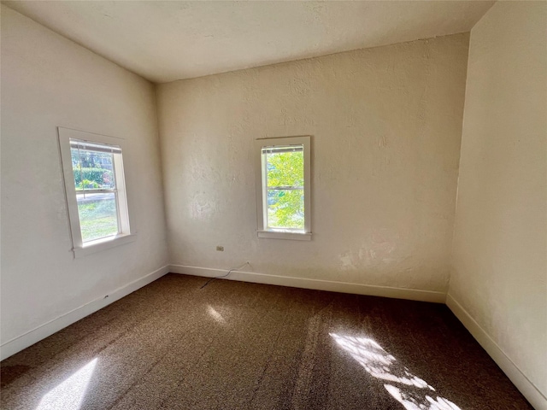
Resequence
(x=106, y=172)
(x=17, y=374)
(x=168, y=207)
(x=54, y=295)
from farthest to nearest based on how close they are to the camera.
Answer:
1. (x=168, y=207)
2. (x=106, y=172)
3. (x=54, y=295)
4. (x=17, y=374)

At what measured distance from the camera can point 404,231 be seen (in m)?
2.56

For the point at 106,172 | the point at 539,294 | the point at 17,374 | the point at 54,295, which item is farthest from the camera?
the point at 106,172

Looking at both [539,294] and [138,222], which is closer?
[539,294]

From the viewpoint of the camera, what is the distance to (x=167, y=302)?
2.69 m

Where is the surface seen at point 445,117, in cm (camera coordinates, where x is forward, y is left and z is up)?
(232, -184, 93)

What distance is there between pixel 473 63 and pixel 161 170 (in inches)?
158

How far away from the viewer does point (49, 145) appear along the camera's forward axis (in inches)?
82.6

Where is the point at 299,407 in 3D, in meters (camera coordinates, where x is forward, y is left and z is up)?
(1.39, -0.17, -1.30)

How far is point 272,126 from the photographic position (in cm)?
285

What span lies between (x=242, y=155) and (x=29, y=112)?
207 cm

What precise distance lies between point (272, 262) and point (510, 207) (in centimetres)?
245

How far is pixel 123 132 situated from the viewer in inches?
111

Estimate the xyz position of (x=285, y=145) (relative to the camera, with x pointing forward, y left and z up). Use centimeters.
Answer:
(282, -16, 77)

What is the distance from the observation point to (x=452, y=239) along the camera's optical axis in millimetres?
2441

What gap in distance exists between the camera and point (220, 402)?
1.44 m

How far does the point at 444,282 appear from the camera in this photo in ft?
8.26

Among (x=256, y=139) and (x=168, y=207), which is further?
(x=168, y=207)

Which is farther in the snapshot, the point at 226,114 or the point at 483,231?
the point at 226,114

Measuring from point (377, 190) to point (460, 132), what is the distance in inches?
39.0

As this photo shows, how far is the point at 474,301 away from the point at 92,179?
4.20 m

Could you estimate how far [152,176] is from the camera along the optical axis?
10.7 feet

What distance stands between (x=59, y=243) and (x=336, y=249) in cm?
303
